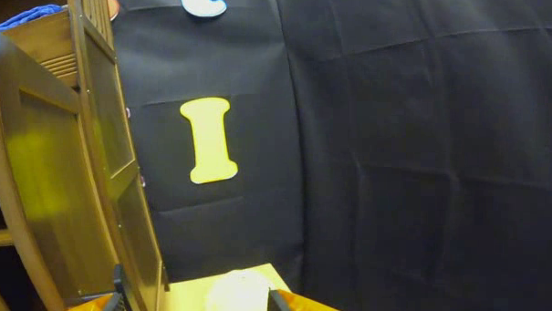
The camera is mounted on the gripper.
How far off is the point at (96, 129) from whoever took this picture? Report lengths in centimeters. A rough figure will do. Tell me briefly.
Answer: About 35 cm from the camera.
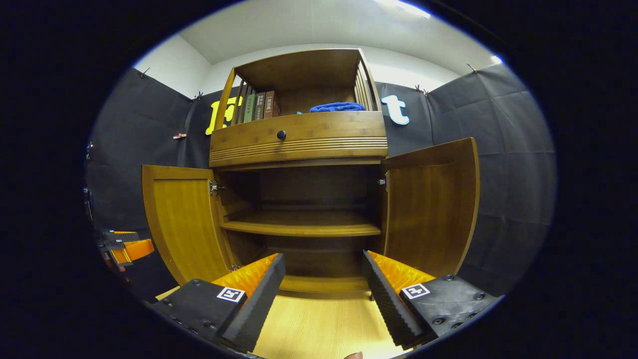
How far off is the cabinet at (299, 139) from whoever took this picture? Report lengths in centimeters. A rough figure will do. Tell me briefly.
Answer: About 40 cm from the camera.
